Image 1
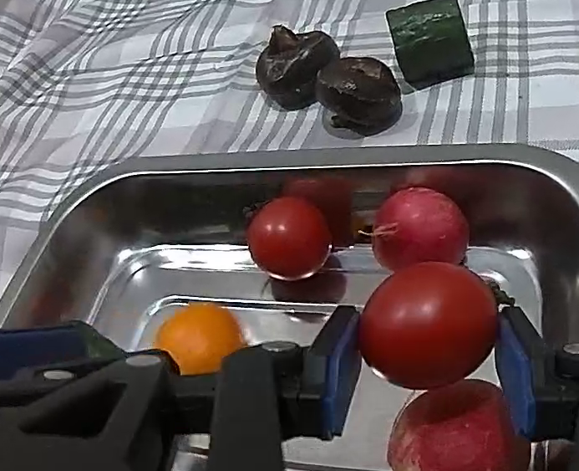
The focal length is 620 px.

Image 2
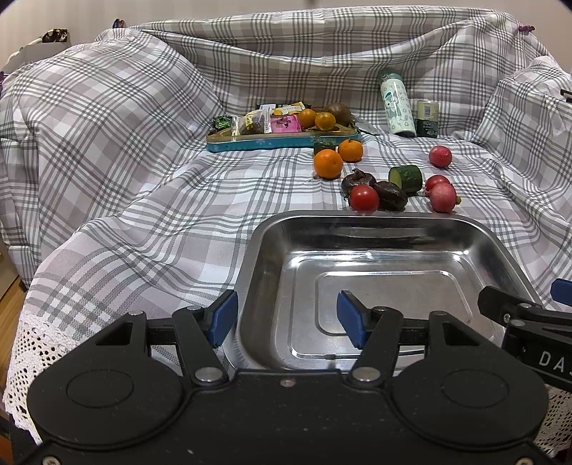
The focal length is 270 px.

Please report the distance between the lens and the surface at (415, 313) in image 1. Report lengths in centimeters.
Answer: 13.5
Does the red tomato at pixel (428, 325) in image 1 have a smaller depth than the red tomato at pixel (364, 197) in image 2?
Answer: Yes.
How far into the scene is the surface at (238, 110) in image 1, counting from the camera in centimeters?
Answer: 33.4
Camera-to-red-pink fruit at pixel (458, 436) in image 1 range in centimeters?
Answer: 16.6
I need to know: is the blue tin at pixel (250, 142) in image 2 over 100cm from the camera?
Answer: No.
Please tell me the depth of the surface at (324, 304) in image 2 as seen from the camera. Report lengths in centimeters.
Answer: 22.1
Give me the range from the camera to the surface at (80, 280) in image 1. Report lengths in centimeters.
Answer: 30.1
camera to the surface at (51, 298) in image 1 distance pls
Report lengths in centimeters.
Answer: 28.7
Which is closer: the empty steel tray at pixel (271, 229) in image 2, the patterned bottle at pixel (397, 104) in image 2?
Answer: empty steel tray
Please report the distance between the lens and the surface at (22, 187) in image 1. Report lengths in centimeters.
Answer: 35.1
